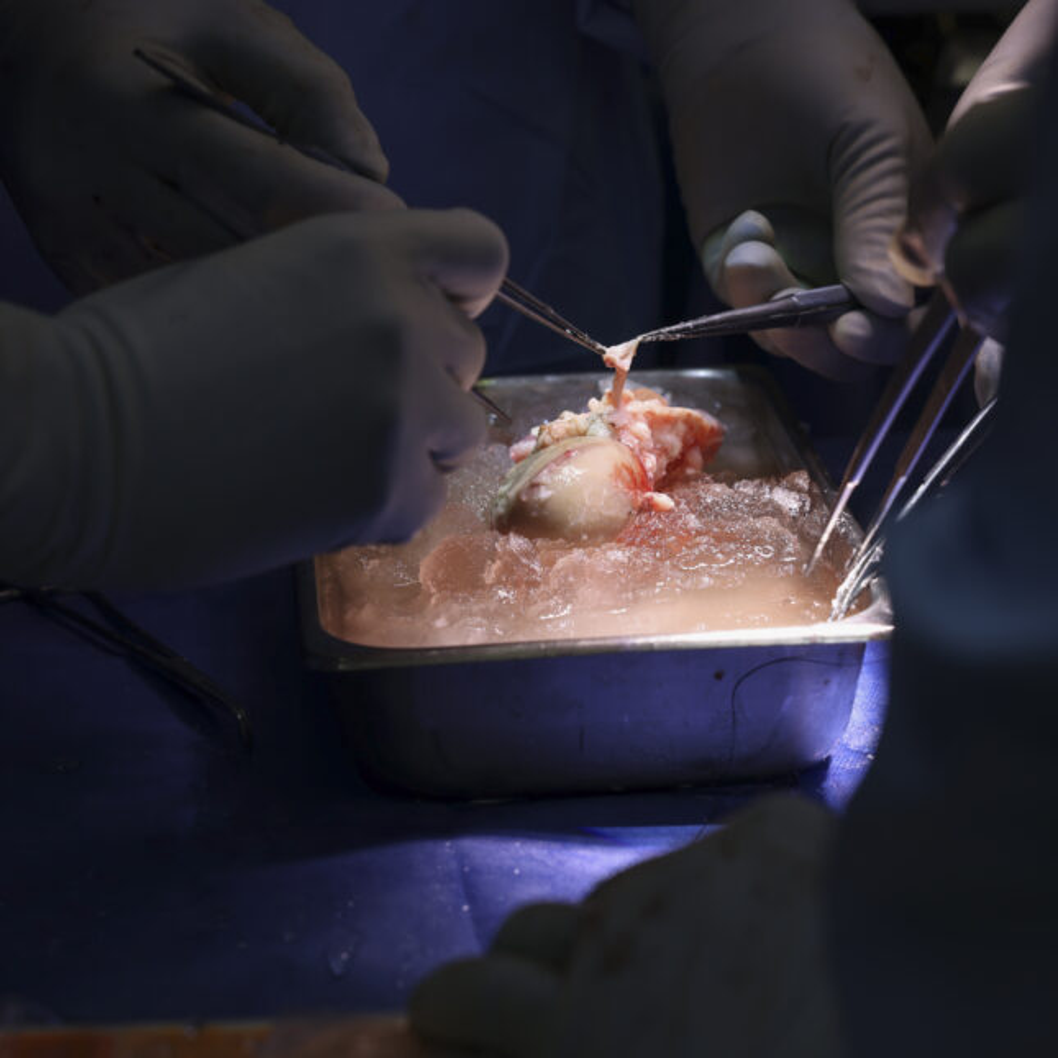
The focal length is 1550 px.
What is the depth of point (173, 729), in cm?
51.5
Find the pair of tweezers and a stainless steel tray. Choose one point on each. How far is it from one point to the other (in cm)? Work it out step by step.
Pair of tweezers: at (889, 409), depth ≈ 50.0 cm
Stainless steel tray: at (609, 678), depth ≈ 47.6 cm
Difference across the image ≈ 12.5 cm
Depth difference = 50.0 − 47.6 = 2.4 cm
Total distance = √(difference across the image² + depth difference²) = √(12.5² + 2.4²) = 12.7 cm
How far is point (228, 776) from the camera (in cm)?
49.6
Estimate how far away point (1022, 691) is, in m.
0.29
